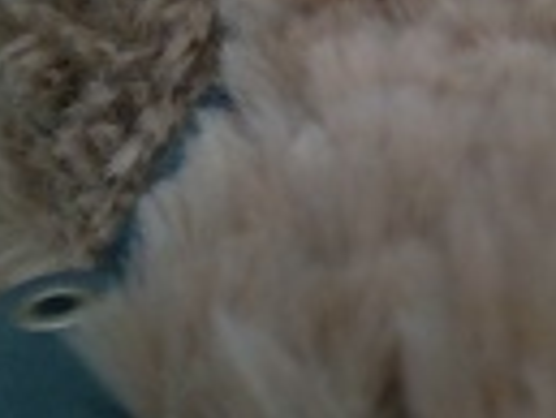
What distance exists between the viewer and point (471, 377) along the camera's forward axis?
63 mm

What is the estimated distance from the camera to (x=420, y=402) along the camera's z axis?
0.205ft

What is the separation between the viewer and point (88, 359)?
0.076m

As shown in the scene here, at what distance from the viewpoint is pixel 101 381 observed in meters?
0.074

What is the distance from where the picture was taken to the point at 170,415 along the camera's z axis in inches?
2.72

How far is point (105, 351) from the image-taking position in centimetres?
7.5
